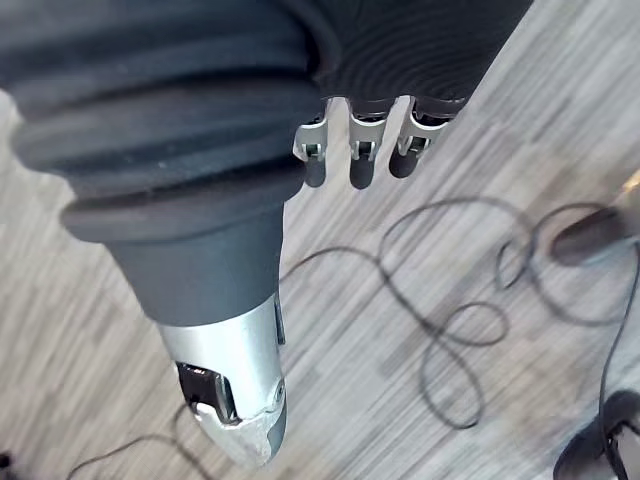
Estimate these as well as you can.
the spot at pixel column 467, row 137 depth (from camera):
545 millimetres
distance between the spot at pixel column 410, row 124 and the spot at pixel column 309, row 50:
79 millimetres
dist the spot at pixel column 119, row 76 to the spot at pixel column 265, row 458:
147 millimetres
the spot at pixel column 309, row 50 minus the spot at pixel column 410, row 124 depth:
-66 millimetres
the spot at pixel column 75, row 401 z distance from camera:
1091 millimetres
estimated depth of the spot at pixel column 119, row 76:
47 millimetres
